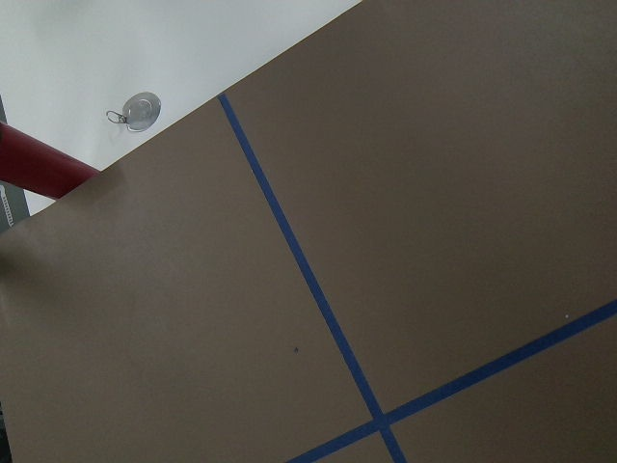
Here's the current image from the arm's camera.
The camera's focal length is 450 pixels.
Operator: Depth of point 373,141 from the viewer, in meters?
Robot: Around 0.461 m.
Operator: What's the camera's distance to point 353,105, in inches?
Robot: Its depth is about 18.8 in.
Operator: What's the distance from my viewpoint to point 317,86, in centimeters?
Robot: I'd say 49.5 cm.
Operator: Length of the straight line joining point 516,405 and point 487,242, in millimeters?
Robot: It's about 140 mm.
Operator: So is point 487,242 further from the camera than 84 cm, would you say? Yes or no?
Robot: No
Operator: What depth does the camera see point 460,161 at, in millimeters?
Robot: Close to 430 mm.
